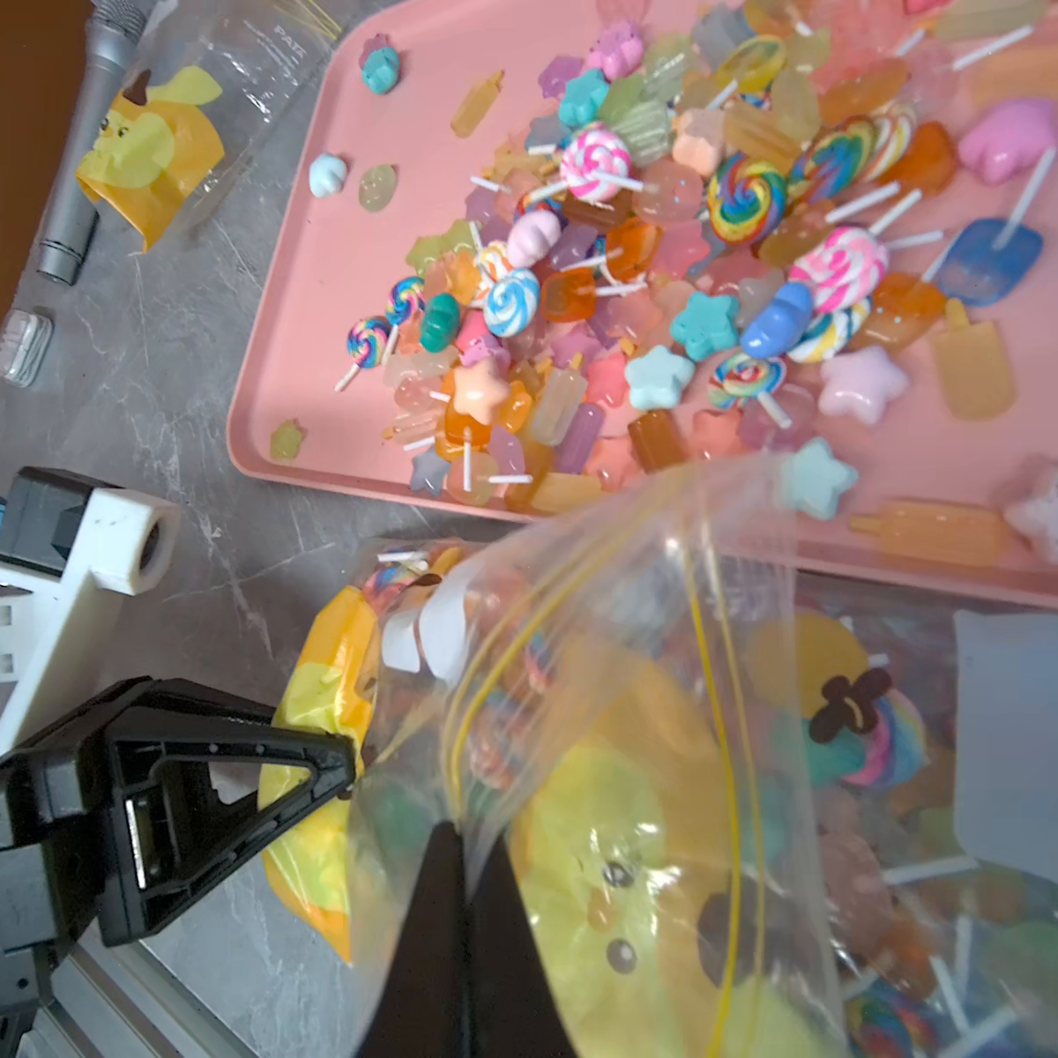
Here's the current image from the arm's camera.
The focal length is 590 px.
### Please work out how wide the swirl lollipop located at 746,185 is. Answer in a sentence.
Side to side, the width of the swirl lollipop located at 746,185 is about 2.6 cm.

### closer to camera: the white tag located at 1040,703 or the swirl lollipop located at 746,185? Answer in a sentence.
Between the white tag located at 1040,703 and the swirl lollipop located at 746,185, the one that comes first in depth is the white tag.

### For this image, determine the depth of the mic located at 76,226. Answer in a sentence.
Looking through the camera, the mic located at 76,226 is about 50.2 cm away.

